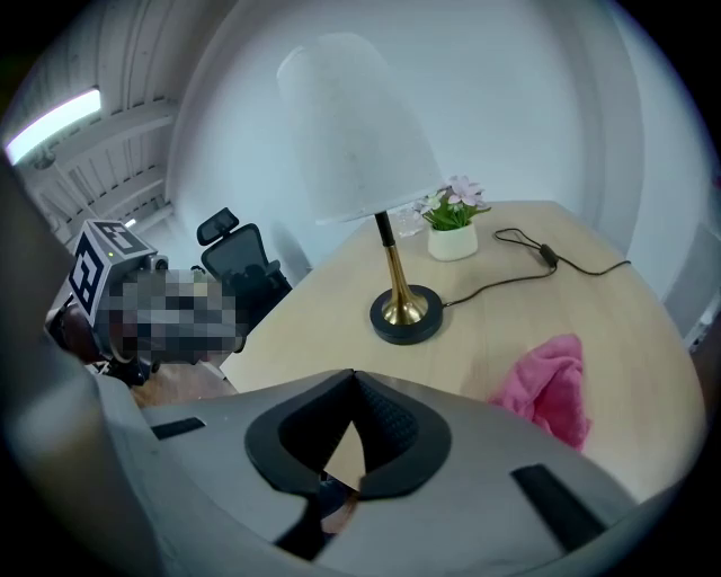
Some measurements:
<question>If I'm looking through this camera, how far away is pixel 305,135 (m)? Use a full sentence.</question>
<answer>Along the camera's viewing axis, pixel 305,135 is 0.114 m out.</answer>
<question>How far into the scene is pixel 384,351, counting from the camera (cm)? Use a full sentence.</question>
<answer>Along the camera's viewing axis, pixel 384,351 is 26.4 cm out.</answer>
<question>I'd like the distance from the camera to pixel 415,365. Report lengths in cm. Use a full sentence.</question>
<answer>From the viewpoint of this photo, pixel 415,365 is 22.6 cm away.</answer>
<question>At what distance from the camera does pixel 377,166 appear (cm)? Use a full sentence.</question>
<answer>The distance between the lens and pixel 377,166 is 11.5 cm.</answer>
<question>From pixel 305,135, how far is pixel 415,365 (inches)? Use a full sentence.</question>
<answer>The distance separating pixel 305,135 and pixel 415,365 is roughly 11.8 in.</answer>
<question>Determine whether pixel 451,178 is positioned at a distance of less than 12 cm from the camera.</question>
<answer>No</answer>
